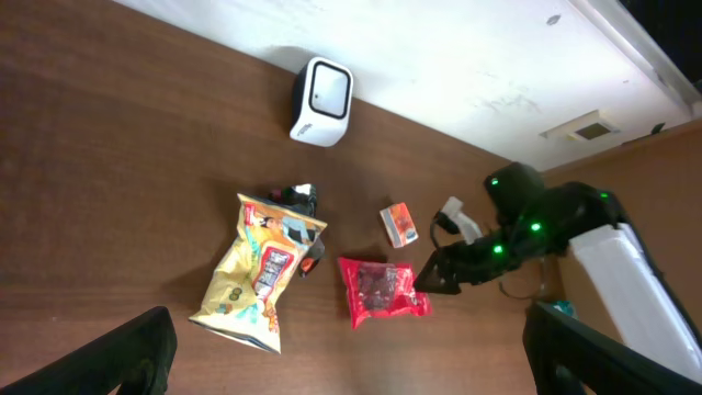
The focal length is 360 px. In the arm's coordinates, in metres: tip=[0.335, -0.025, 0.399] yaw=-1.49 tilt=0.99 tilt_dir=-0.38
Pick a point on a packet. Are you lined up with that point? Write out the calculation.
Packet: at (279, 232)
Going straight down, the gripper lands at: (150, 336)
Error right in the image ≈ 0.120 m
Error up in the image ≈ 0.132 m
Image right, in the arm's axes = (cos(yaw), sin(yaw)) = (cos(-1.49), sin(-1.49)) = (0.081, -0.997)
Image up, in the arm's axes = (-sin(yaw), cos(yaw)) = (0.997, 0.081)
Move = error right × image right + error up × image up = 0.120 × (0.081, -0.997) + 0.132 × (0.997, 0.081) = (0.141, -0.109) m
Goal = tip + move = (0.335, -0.025) + (0.141, -0.109) = (0.476, -0.134) m
Distance to move = √(0.141² + (-0.109)²) = 0.178 m
Lined up (within 0.02 m)? 0.178 ≥ 0.02, so no
